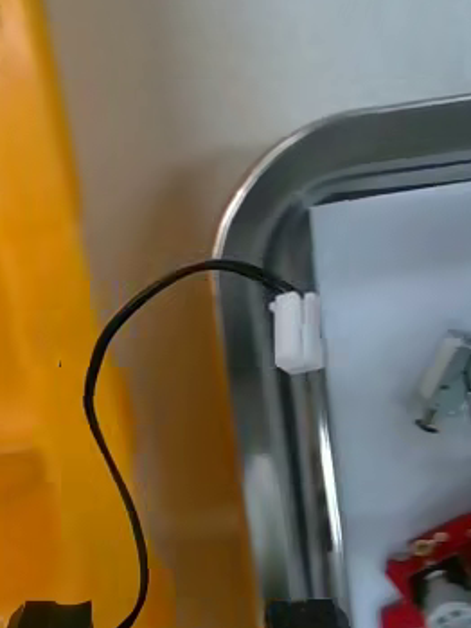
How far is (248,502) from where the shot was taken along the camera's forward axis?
0.185 metres

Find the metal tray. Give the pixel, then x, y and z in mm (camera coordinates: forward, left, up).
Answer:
(369, 132), at (161, -30, 41)

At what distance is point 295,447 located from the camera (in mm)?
201

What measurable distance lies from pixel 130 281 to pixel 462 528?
0.122m

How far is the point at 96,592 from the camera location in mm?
147

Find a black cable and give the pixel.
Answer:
(110, 454)

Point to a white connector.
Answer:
(295, 331)

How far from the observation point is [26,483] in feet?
0.648

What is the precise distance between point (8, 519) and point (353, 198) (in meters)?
0.124

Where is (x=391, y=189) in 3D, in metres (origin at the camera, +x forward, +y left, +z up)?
(0.191, -0.041, 0.033)

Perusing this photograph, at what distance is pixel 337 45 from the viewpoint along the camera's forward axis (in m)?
0.183

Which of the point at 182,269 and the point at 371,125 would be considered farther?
the point at 182,269

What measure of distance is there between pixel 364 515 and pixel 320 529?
0.048ft

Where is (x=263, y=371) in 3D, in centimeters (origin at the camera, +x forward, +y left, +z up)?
(17.7, -0.7, -1.4)

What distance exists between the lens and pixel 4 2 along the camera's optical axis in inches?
4.51

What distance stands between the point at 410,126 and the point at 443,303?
60 mm

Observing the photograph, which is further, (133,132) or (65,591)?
(133,132)

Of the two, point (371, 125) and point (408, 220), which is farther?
point (408, 220)

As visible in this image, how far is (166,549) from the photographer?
223 millimetres

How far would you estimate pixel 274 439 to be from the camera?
182 millimetres
